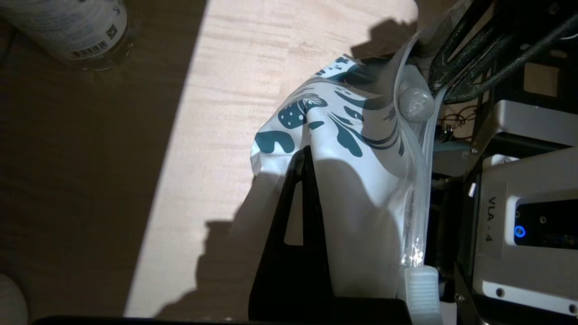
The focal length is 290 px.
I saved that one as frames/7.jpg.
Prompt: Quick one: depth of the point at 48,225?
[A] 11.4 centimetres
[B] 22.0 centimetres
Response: B

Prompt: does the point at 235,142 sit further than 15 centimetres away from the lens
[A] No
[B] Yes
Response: B

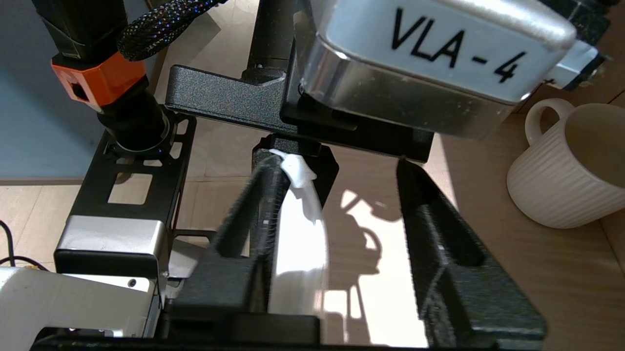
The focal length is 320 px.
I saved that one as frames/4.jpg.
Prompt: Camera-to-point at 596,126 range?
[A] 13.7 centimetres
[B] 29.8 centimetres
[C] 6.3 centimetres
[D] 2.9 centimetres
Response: B

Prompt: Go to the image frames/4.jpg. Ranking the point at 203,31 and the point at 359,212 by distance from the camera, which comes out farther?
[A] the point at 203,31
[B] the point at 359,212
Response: A

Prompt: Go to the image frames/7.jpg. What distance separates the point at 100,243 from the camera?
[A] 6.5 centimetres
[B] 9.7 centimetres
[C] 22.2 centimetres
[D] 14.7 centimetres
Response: C

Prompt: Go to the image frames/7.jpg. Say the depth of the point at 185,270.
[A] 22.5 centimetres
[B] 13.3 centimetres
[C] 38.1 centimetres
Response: A

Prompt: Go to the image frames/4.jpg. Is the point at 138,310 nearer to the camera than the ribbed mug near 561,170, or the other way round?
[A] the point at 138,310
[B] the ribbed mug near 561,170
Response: B

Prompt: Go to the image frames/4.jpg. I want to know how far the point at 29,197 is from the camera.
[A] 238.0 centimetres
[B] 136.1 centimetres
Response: B

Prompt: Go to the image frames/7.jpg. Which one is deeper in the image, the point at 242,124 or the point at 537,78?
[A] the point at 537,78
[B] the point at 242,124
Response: A

